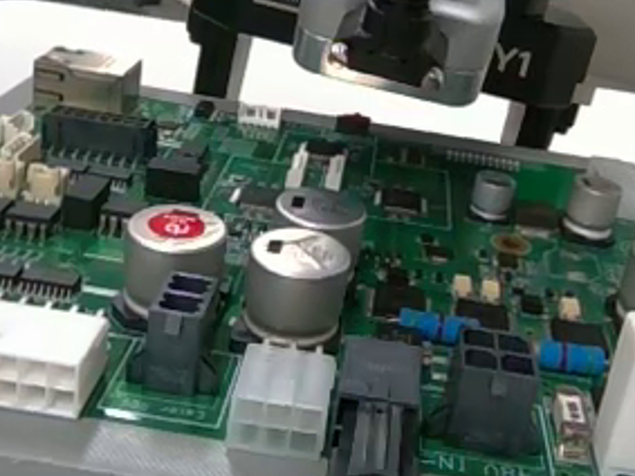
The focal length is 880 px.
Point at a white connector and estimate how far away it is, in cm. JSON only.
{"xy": [270, 398], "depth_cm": 12.8}
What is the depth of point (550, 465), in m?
0.135
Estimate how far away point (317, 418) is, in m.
0.128
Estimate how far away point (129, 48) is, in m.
0.760
